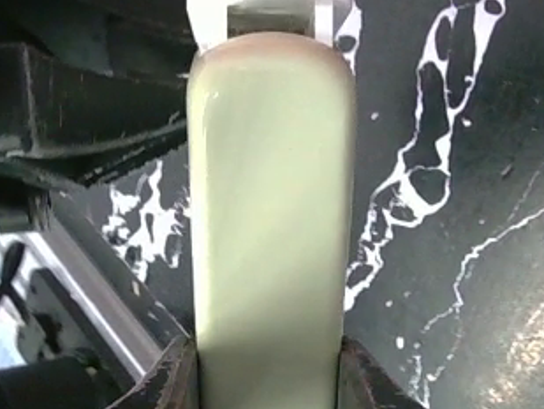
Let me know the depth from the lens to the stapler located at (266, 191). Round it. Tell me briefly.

Its depth is about 5 inches.

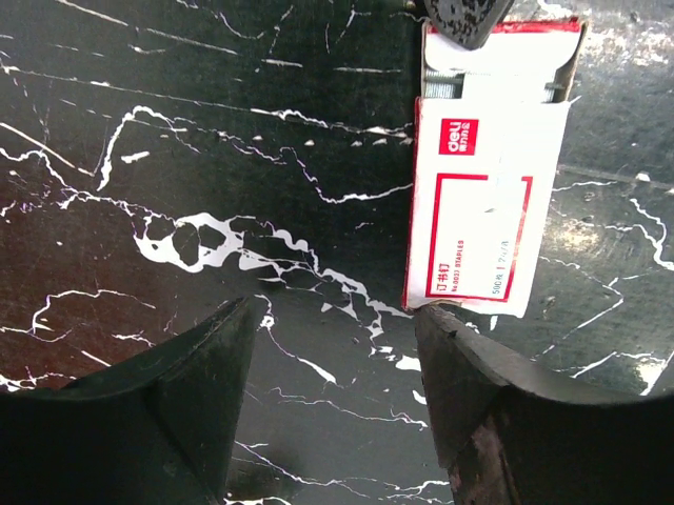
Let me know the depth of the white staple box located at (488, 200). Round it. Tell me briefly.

Its depth is about 5 inches.

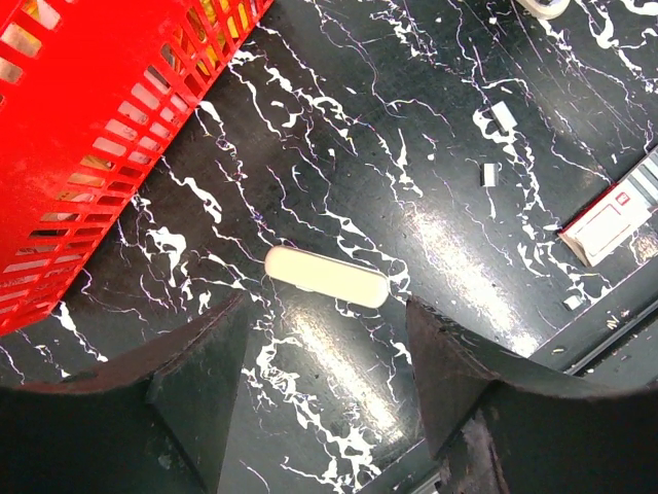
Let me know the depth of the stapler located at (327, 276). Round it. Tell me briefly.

Its depth is about 13 inches.

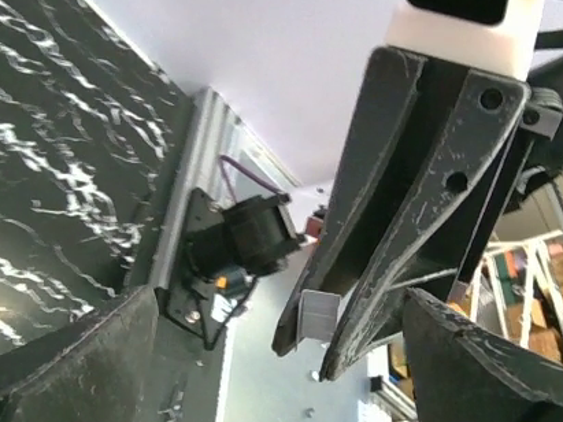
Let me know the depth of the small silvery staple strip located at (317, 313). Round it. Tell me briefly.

Its depth is about 7 inches.

